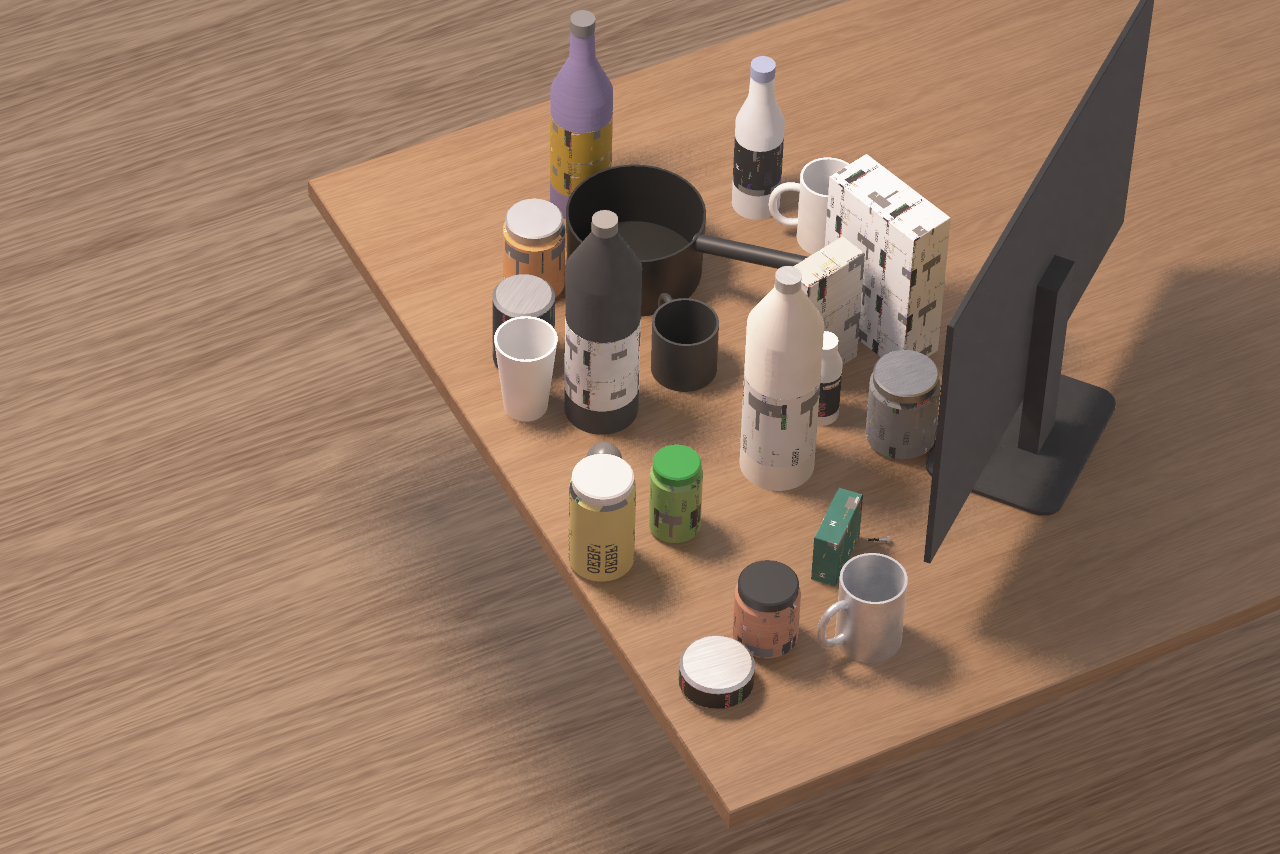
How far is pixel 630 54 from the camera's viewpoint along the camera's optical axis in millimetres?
6777

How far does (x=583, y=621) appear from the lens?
5.994 metres

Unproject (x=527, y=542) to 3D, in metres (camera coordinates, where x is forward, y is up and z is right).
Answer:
(6.090, -0.158, -0.154)

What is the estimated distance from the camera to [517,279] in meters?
5.263

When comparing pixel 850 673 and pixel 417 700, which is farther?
pixel 417 700

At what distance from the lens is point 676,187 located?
5.424 meters

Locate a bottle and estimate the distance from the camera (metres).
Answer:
(758, 144), 5.406 metres

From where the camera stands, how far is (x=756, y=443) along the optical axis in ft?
16.871

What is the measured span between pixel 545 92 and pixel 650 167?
1.316 m

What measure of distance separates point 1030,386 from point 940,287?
0.192 m

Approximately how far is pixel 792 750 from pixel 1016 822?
0.923m

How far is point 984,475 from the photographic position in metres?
5.197

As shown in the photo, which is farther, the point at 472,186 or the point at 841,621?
the point at 472,186

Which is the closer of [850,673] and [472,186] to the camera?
[850,673]

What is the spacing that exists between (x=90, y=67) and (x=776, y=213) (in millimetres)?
1653

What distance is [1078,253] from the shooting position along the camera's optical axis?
5194 mm

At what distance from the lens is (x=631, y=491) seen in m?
5.004

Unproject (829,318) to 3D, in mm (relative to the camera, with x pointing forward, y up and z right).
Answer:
(5243, 128, 224)
